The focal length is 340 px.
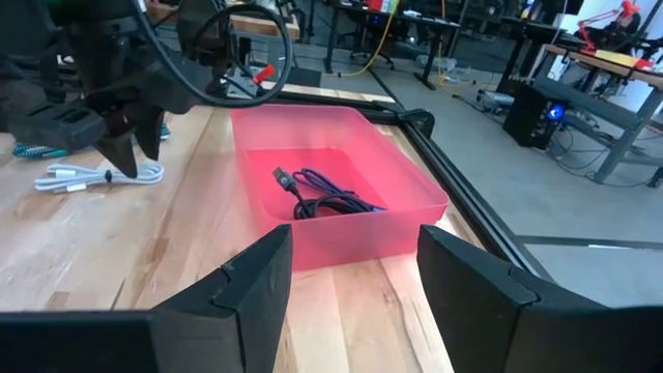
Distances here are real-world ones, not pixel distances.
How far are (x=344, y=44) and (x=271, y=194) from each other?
5.09 meters

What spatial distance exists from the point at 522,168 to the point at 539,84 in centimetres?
124.4

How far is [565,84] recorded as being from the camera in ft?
10.68

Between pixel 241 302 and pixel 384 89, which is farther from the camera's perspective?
pixel 384 89

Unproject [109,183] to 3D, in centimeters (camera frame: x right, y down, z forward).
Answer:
(-24.5, -0.4, 37.4)

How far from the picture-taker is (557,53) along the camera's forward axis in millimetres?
3202

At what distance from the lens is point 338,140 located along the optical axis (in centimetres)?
53.6

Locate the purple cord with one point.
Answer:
(351, 200)

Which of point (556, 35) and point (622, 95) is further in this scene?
point (556, 35)

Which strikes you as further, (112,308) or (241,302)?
(112,308)

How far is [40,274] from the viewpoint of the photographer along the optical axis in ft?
0.87

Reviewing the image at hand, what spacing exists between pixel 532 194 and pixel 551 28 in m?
2.16

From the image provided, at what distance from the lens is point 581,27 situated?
318.2 centimetres

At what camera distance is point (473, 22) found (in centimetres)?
445.4

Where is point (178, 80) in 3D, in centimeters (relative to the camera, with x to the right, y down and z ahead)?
(-12.7, -9.0, 28.3)

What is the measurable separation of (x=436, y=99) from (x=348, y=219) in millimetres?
3998

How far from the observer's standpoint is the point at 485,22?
14.453 ft

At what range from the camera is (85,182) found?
0.36m
